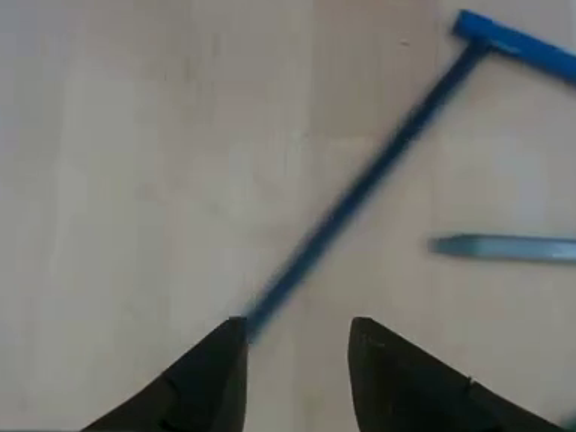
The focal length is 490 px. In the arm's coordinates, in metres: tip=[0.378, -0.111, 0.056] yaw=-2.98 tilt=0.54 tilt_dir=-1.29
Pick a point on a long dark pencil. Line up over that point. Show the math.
Long dark pencil: pixel (341, 214)
Where the gripper would land: (299, 346)
Offset right in the image ≈ 0.016 m
Offset up in the image ≈ 0.046 m
Image right, in the arm's axes = (cos(yaw), sin(yaw)) = (cos(-2.98), sin(-2.98)) = (-0.987, -0.161)
Image up, in the arm's axes = (-sin(yaw), cos(yaw)) = (0.161, -0.987)
Move = offset right * image right + offset up * image up = 0.016 * (-0.987, -0.161) + 0.046 * (0.161, -0.987) = (-0.008, -0.048) m
Target = tip + move = (0.378, -0.111) + (-0.008, -0.048) = (0.370, -0.159) m
Distance to move = sqrt((-0.008)^2 + (-0.048)^2) = 0.049 m
Lined up before the move (within 0.02 m)? 0.049 >= 0.02, so no
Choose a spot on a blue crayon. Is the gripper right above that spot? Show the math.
Blue crayon: pixel (564, 63)
Where the gripper would land: (299, 346)
Offset right in the image ≈ 0.095 m
Offset up in the image ≈ 0.099 m
Image right, in the arm's axes = (cos(yaw), sin(yaw)) = (cos(-2.98), sin(-2.98)) = (-0.987, -0.161)
Image up, in the arm's axes = (-sin(yaw), cos(yaw)) = (0.161, -0.987)
Move = offset right * image right + offset up * image up = 0.095 * (-0.987, -0.161) + 0.099 * (0.161, -0.987) = (-0.078, -0.113) m
Target = tip + move = (0.378, -0.111) + (-0.078, -0.113) = (0.300, -0.224) m
Distance to move = sqrt((-0.078)^2 + (-0.113)^2) = 0.137 m
Lined up (within 0.02 m)? 0.137 >= 0.02, so no
